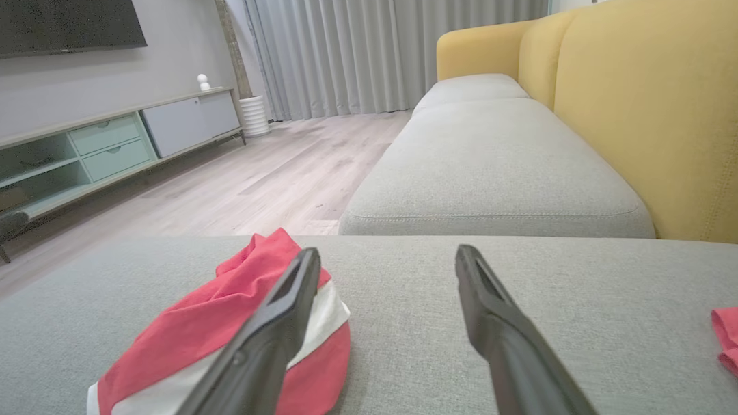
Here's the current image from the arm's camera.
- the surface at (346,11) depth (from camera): 345 cm
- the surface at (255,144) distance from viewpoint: 309 cm
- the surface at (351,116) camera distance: 372 cm
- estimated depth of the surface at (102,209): 204 cm
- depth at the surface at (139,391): 18 cm
